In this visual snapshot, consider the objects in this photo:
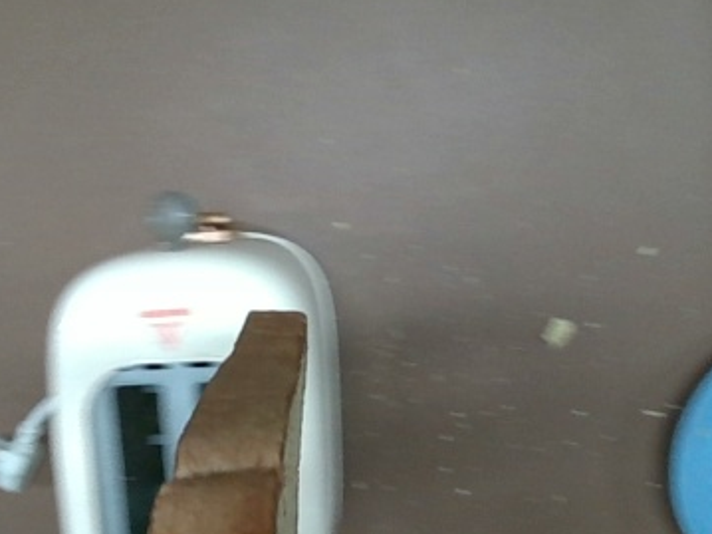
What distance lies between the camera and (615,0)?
0.498 metres

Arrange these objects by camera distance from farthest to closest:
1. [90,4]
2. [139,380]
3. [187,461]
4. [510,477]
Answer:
[510,477] > [90,4] > [139,380] > [187,461]

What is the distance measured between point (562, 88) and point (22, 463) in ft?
1.388

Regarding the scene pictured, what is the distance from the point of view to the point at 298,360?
176mm

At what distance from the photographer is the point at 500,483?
519 mm

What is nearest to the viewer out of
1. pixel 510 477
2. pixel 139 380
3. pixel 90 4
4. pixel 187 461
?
pixel 187 461

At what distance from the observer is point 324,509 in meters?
0.362

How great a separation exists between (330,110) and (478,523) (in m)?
0.292

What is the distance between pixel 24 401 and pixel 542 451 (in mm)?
353

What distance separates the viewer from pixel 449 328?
0.510 metres

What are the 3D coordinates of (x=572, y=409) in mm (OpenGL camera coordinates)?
(141, -95, -517)

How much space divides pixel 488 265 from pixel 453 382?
0.262 feet

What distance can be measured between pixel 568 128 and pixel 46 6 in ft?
1.109

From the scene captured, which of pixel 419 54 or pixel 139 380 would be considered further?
pixel 419 54

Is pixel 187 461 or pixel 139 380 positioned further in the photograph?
pixel 139 380

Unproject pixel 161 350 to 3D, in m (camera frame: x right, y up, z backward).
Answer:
(-0.089, -0.038, -0.343)

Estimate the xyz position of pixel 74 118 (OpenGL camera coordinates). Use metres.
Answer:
(-0.183, 0.096, -0.491)

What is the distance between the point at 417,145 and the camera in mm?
501

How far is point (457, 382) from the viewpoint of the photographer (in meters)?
0.513

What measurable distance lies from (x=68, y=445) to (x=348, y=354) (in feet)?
0.690

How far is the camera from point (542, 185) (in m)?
0.505

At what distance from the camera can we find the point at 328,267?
0.505m

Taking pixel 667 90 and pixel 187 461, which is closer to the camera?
pixel 187 461
